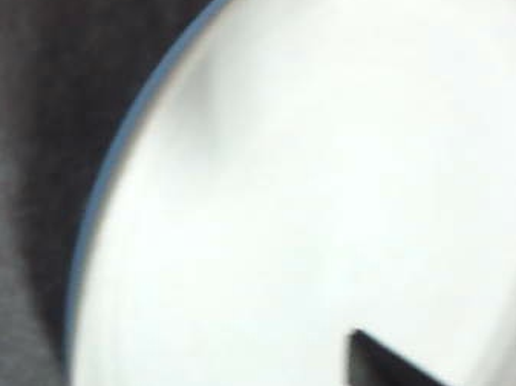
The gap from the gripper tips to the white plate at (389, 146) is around 10.2 centimetres.
